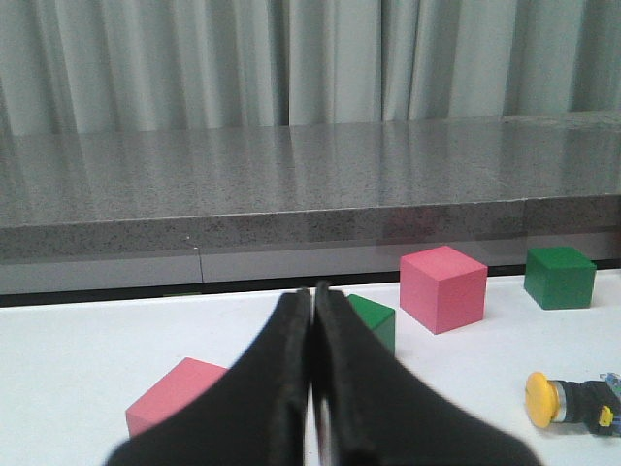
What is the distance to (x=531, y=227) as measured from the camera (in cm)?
54.9

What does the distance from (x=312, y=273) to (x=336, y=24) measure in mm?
706

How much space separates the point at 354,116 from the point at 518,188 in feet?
2.015

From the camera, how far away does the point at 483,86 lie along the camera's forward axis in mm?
1140

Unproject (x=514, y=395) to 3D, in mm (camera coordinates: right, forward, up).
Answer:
(163, 385, -148)

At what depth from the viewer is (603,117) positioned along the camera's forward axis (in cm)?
105.2

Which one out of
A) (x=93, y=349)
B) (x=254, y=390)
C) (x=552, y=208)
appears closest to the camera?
(x=254, y=390)

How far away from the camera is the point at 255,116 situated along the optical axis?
115.0 cm

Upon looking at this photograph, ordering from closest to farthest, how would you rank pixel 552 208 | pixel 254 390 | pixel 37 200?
pixel 254 390 < pixel 552 208 < pixel 37 200

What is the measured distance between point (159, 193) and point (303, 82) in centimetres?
58.5

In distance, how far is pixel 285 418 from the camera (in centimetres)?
6.6

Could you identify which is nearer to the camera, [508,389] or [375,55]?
[508,389]

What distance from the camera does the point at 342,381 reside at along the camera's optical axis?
0.077m

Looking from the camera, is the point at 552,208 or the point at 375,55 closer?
the point at 552,208

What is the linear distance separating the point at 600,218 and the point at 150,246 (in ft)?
1.677

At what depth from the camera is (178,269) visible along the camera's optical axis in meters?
0.556

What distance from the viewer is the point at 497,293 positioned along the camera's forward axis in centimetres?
53.1

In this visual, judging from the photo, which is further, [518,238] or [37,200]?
[37,200]

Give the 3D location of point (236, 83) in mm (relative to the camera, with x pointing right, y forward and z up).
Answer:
(-178, 1132, 303)

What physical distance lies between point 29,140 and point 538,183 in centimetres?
104.5

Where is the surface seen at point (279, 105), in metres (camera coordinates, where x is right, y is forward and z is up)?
(-0.074, 1.127, 0.251)

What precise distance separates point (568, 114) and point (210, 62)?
83.4 centimetres

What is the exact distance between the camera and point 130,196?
0.609 metres
